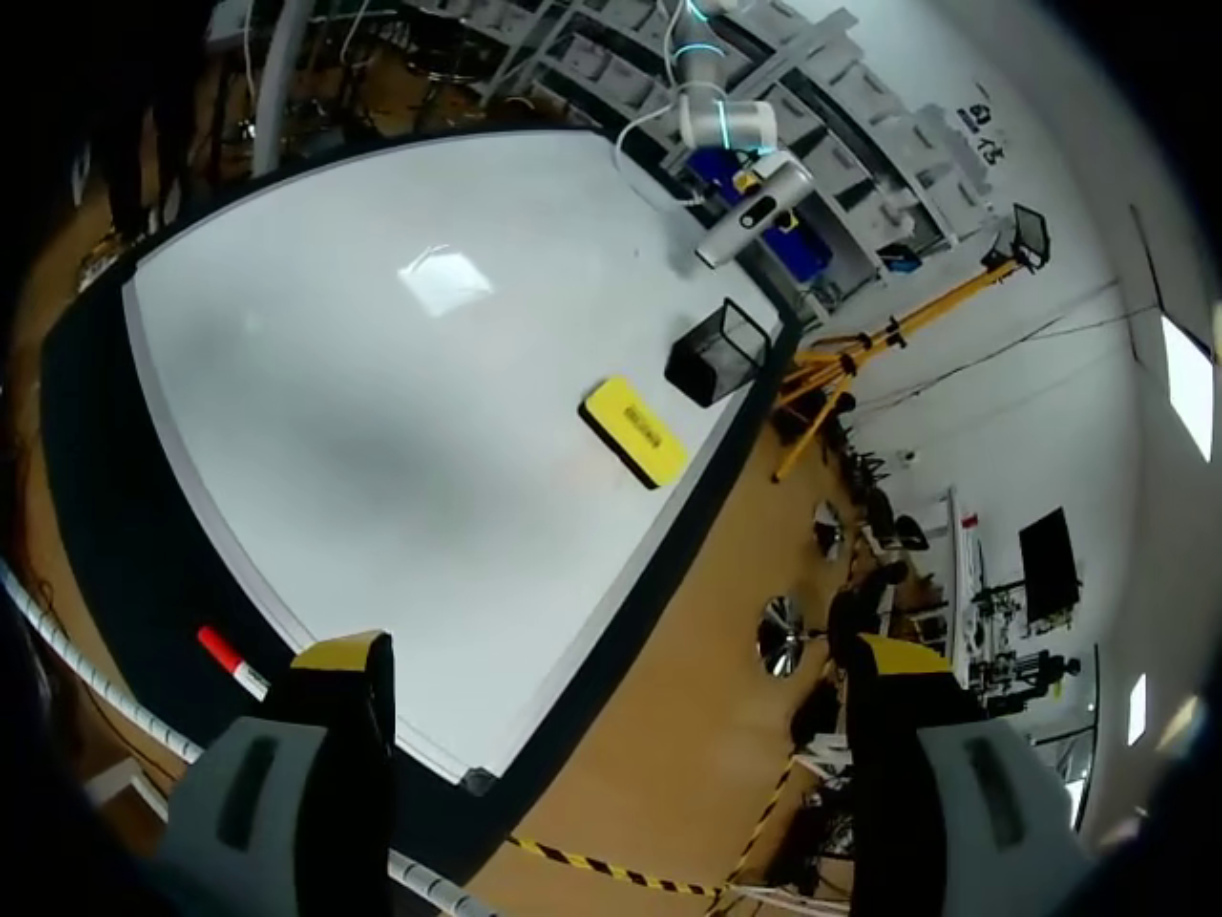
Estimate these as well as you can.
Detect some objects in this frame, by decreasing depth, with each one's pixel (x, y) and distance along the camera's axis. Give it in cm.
1. yellow tripod: [831, 365], 176.8 cm
2. black mesh pen holder: [724, 352], 40.7 cm
3. yellow whiteboard eraser: [613, 411], 36.3 cm

